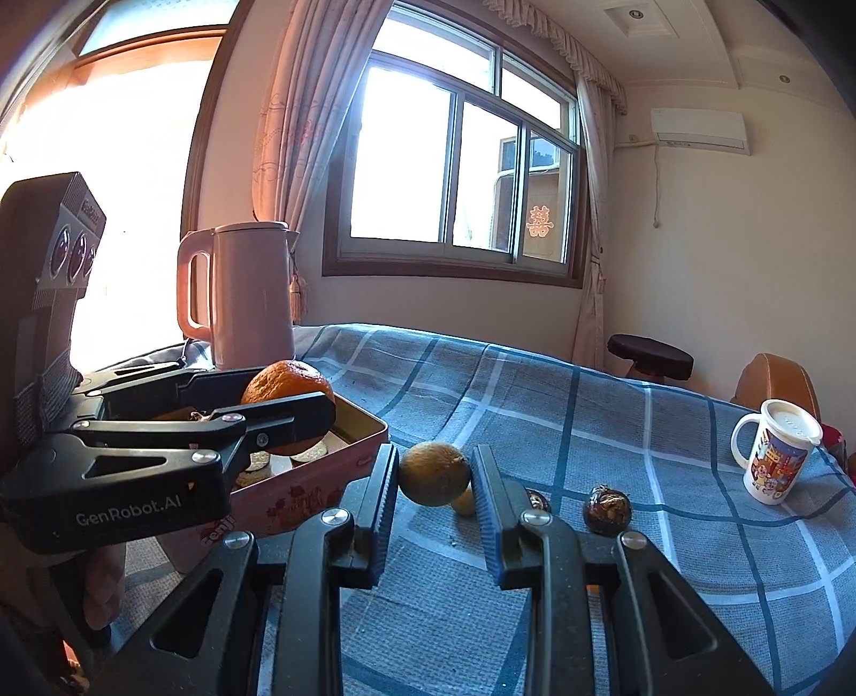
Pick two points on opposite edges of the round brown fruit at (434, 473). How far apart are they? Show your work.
Physical size: about 2.4 cm
Opposite edges: (434, 441), (434, 506)
Size in pixels = 506 - 441 = 65 px
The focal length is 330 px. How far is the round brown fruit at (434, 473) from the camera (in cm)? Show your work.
Depth = focal length * physical size / size in pixels = 330 * 2.4 / 65 = 12.2 cm
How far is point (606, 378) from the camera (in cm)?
39.3
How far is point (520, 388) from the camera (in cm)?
40.4
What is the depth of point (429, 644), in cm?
12.9
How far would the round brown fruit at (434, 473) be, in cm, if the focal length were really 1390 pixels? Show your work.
Depth = focal length * physical size / size in pixels = 1390 * 2.4 / 65 = 51.3 cm
